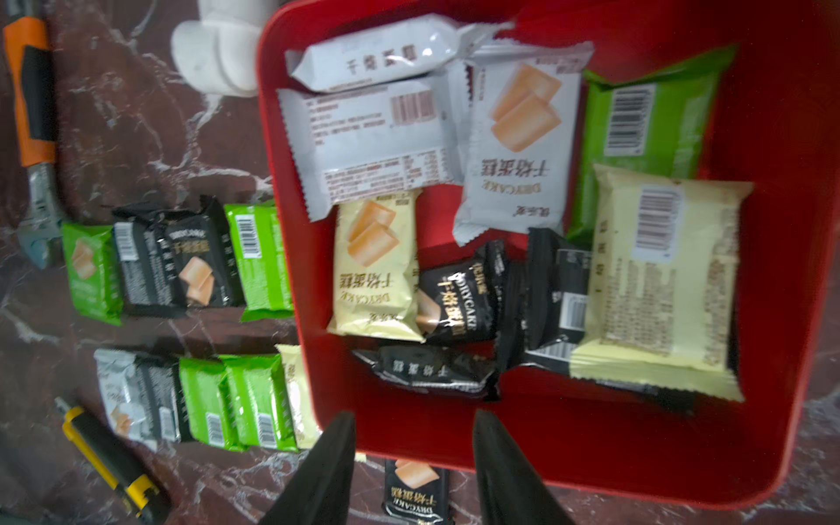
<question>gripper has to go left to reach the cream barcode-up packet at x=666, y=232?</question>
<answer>No.</answer>
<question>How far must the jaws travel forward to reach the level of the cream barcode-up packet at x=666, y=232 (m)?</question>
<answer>The cream barcode-up packet at x=666, y=232 is 0.040 m ahead.</answer>
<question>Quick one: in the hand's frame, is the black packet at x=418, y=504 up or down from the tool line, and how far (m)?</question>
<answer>It's 0.145 m down in the gripper's frame.</answer>
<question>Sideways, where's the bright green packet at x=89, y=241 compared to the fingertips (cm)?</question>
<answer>My estimate is 26.0 cm to the left.</answer>
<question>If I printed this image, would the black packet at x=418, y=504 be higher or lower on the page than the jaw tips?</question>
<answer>The black packet at x=418, y=504 is lower in the image.</answer>
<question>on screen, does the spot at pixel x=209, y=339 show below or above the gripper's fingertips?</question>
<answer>The spot at pixel x=209, y=339 appears above the gripper's fingertips in the photo.</answer>
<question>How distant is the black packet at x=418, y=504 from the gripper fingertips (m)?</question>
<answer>It's 0.153 m.</answer>
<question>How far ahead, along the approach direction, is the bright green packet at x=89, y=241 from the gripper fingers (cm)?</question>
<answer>15.1 cm forward.</answer>
